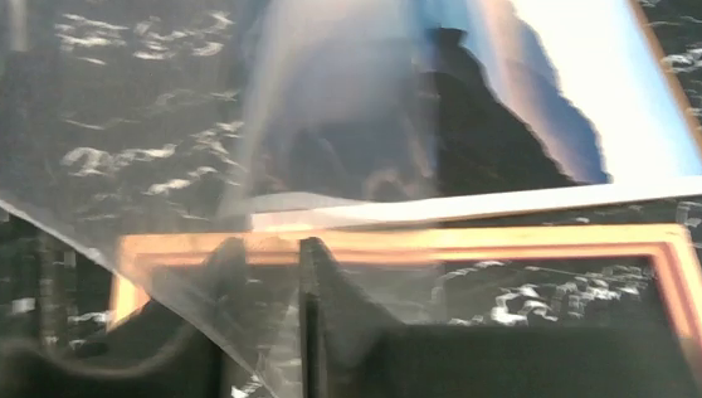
- Estimate the camera's range to the spot at pixel (551, 153).
- 48.8cm
- Is the spot at pixel (581, 155) farther from the camera than the spot at pixel (42, 237), or is it the other way around?
- the spot at pixel (581, 155)
- How far from the camera would you say the spot at pixel (449, 0) is?
- 54.9cm
- how far is the spot at pixel (449, 0) from the spot at pixel (551, 153) in real life
- 18.4cm
- Camera distance of the spot at pixel (671, 284)?
- 44.8cm
